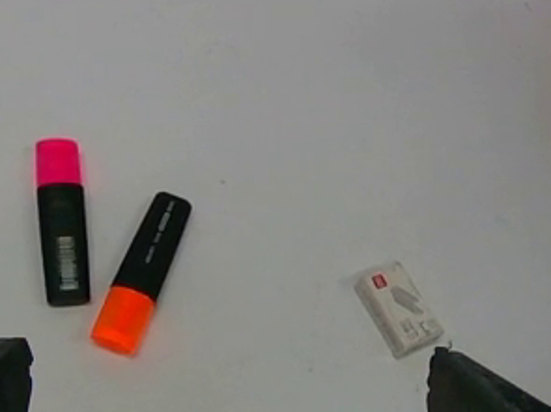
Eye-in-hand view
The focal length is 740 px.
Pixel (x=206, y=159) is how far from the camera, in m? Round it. 0.48 metres
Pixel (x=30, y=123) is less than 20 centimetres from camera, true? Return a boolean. false
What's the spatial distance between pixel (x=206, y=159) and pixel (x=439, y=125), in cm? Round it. 18 centimetres
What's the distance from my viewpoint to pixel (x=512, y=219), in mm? 525 millimetres
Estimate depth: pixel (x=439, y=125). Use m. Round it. 0.55 metres
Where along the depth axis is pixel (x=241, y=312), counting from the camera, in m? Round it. 0.43 metres
